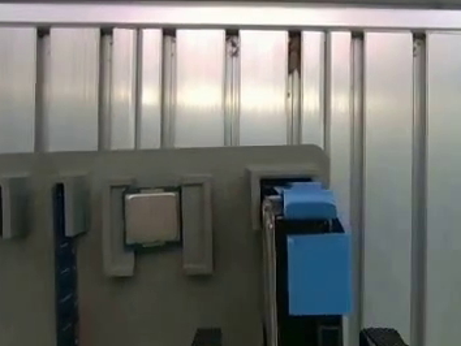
How far should the jaws open to grab the metallic square? (in mm) Digits only.
31

How far from the camera would you say the metallic square is? (in mm) Digits only.
307

